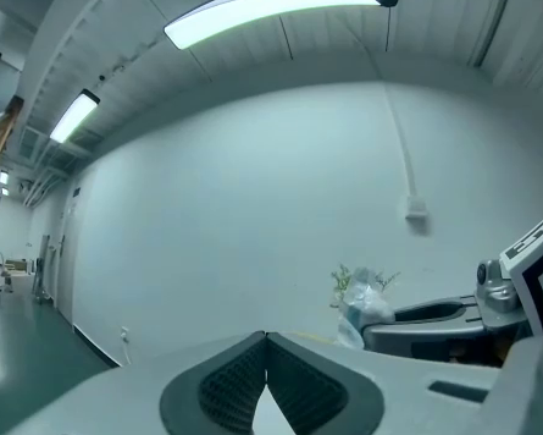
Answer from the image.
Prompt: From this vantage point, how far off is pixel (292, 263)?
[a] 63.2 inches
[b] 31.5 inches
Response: [b]

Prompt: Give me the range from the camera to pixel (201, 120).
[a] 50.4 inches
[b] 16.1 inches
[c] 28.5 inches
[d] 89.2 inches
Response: [a]

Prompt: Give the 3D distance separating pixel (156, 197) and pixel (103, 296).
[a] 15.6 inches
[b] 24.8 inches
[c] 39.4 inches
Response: [c]

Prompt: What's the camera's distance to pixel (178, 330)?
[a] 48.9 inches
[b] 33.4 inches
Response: [b]

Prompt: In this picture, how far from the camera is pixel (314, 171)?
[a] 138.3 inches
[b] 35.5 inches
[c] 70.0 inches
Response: [b]

